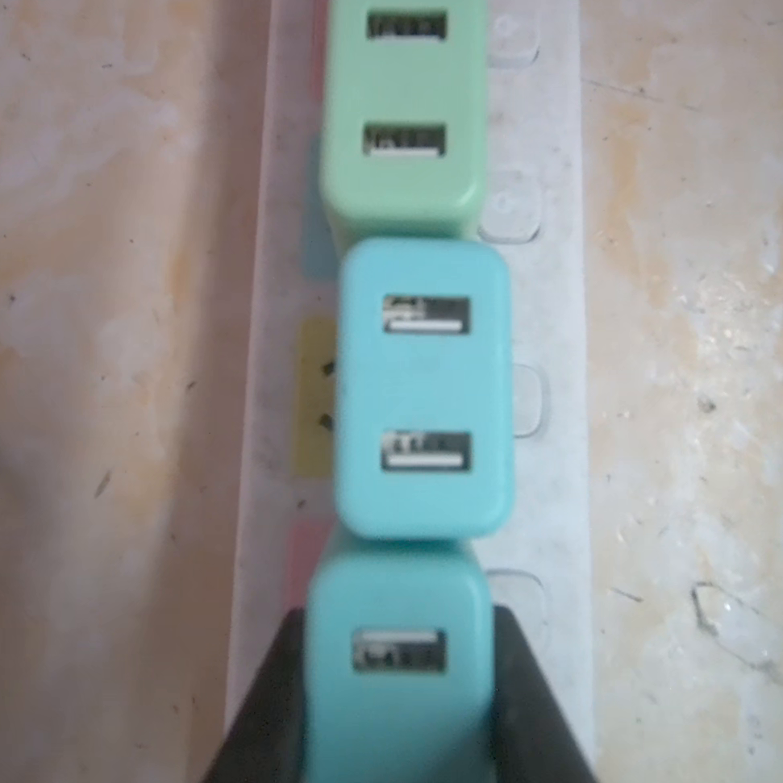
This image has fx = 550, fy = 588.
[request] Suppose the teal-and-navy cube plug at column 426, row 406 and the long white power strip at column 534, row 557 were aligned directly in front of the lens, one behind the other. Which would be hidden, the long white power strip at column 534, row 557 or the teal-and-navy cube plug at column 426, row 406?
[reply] The long white power strip
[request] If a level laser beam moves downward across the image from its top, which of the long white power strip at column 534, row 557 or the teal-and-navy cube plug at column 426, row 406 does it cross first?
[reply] The teal-and-navy cube plug
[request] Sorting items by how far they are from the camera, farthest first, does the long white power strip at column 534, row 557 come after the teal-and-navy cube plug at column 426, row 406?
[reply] No
